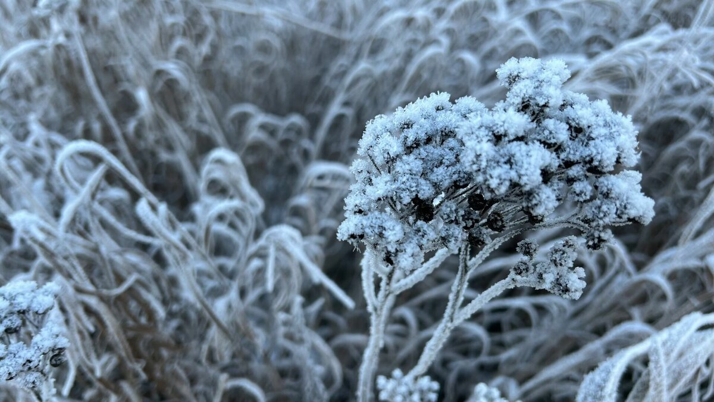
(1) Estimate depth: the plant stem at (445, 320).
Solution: Around 15.9 cm
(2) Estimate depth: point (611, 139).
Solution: Around 12.8 cm
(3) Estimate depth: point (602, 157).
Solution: Around 12.4 cm
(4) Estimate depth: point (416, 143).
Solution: Around 13.5 cm
